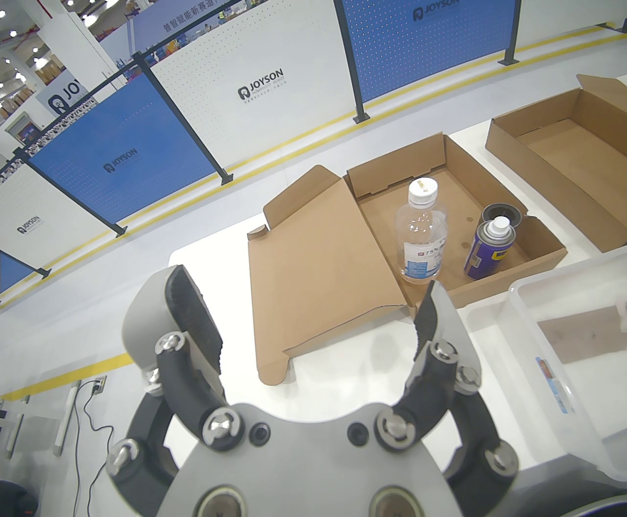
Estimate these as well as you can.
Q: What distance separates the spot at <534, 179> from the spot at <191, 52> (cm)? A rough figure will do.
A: around 231 centimeters
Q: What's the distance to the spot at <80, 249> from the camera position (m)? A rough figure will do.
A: around 2.76 meters
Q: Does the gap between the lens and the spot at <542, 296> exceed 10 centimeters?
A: yes
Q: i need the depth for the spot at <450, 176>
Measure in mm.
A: around 476 millimeters
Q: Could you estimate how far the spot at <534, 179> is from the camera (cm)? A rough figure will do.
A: around 39 centimeters
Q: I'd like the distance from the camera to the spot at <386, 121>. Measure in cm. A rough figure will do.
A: around 202 centimeters
